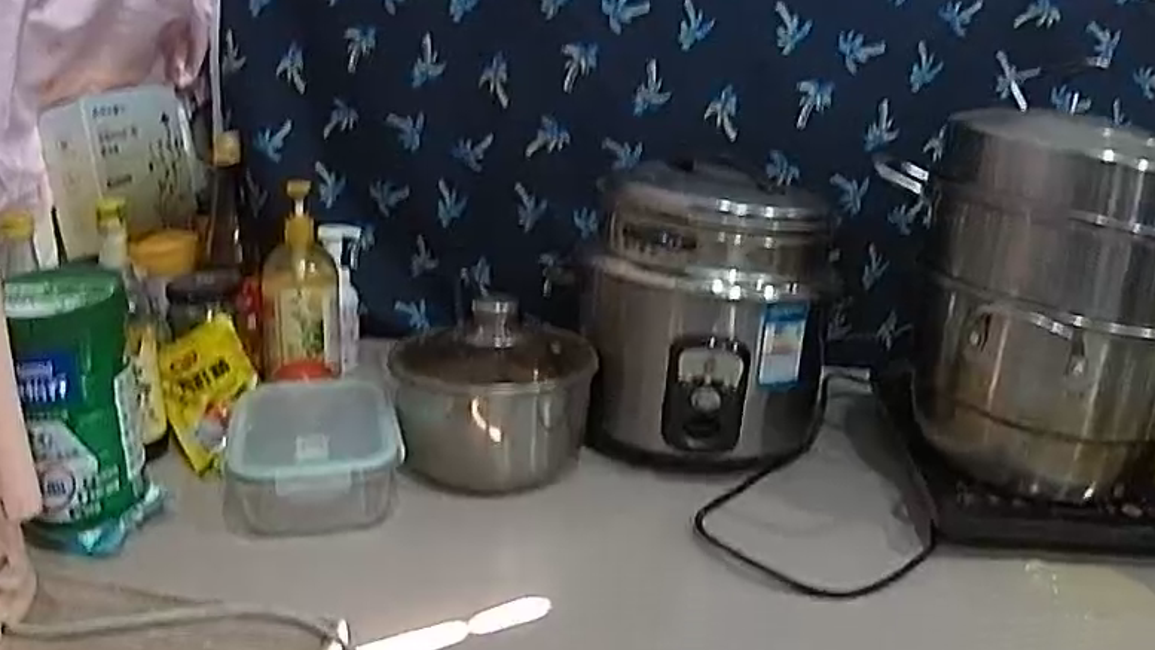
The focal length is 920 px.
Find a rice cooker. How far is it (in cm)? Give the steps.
Location: (708, 280)
Opposite edges: (583, 314), (825, 314)
Size in pixels = 825 - 583 = 242 px
Physical size ≈ 22.2 cm
Depth = focal length × physical size / size in pixels = 920 × 22.2 / 242 = 84.4 cm
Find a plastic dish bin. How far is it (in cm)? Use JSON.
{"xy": [312, 455], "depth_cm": 67.0}
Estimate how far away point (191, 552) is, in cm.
63.4
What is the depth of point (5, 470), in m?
0.414
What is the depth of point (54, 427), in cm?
55.4
